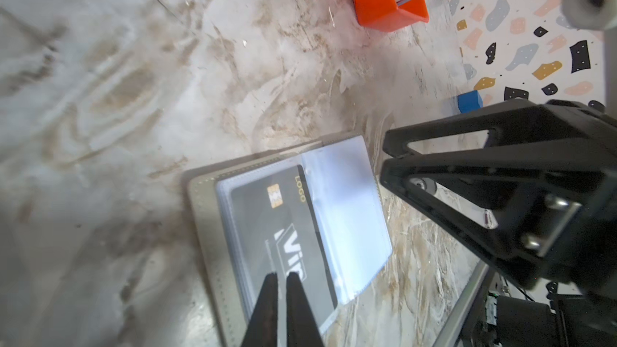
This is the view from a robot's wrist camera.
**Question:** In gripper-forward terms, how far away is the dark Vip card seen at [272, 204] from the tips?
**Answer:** 4.9 centimetres from the fingertips.

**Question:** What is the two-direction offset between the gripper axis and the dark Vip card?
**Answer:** You'd go 0.4 centimetres left and 0.0 centimetres up.

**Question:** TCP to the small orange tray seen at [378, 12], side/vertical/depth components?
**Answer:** Move the gripper 9.7 centimetres right, 9.2 centimetres up and 20.3 centimetres forward.

